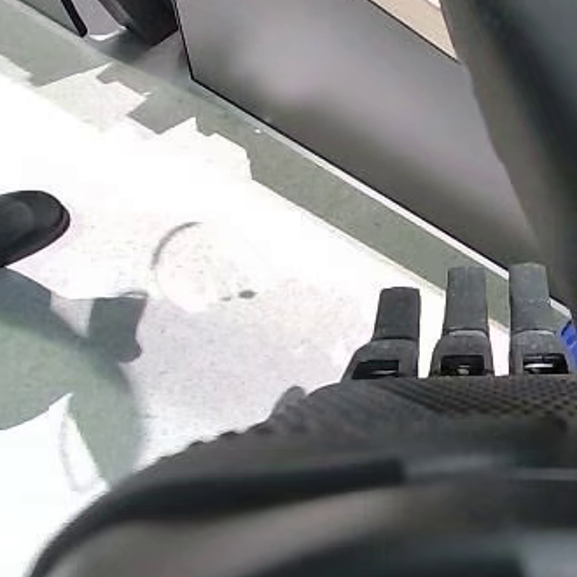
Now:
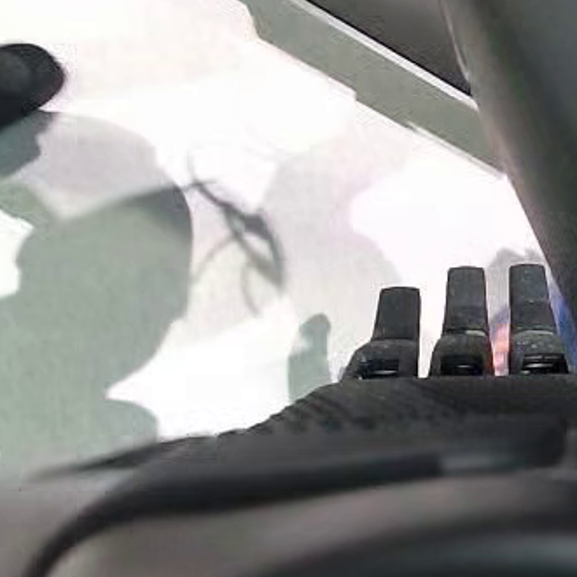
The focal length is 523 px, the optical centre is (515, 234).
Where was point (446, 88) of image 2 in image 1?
[425, 225]
